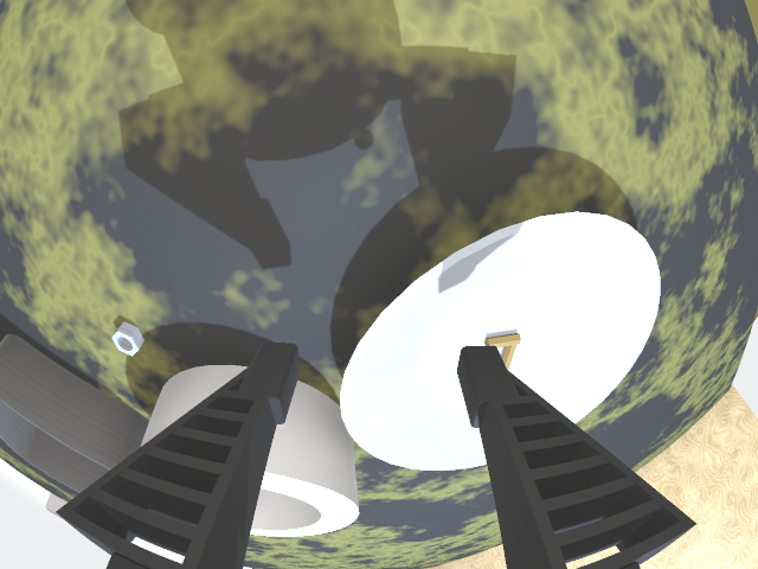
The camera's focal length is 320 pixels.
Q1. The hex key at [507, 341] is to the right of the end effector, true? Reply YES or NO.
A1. YES

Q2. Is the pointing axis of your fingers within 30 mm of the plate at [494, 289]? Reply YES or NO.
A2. NO

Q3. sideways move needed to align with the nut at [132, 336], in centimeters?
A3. For the nut at [132, 336]: 10.5 cm to the left.

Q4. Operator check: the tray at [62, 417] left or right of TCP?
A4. Left, I think.

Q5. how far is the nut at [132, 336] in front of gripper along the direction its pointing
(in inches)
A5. Roughly 0.6 in.

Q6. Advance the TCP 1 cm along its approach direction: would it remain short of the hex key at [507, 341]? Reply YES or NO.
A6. YES

